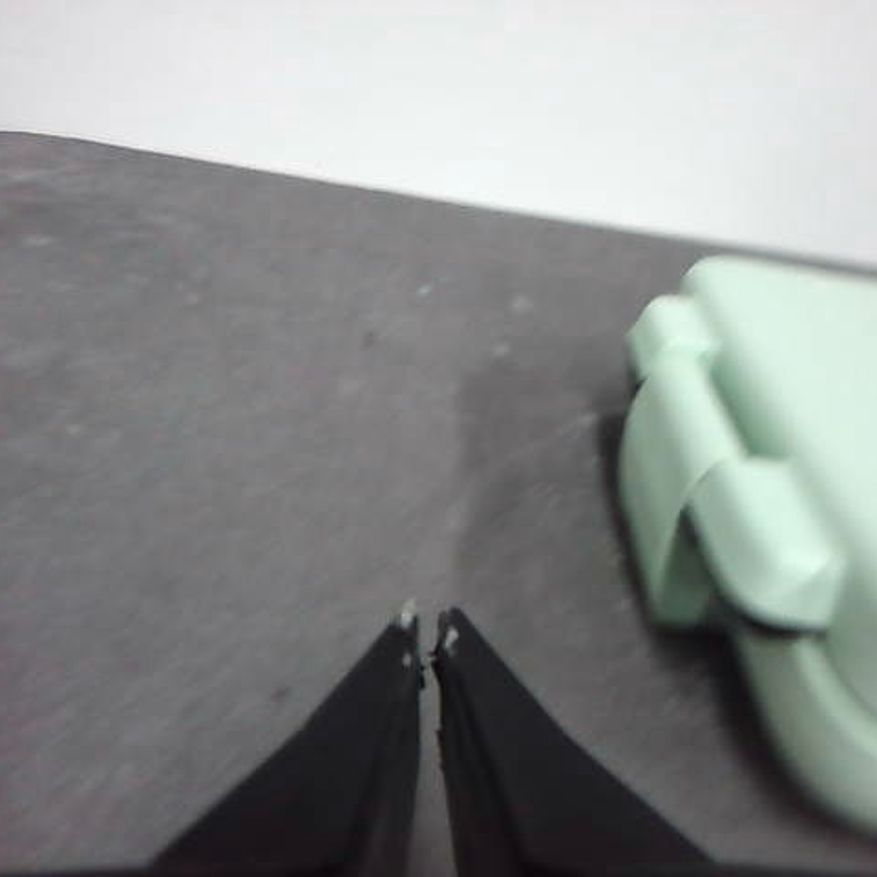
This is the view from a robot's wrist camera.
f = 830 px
Question: For the lid at pixel (815, 412), what's the left/right correction for the gripper? I need it in centimeters.
Answer: Right by 12.5 cm

Question: Would the hand remain short of the lid at pixel (815, 412) following a 28 cm forward move along its axis?
Answer: No

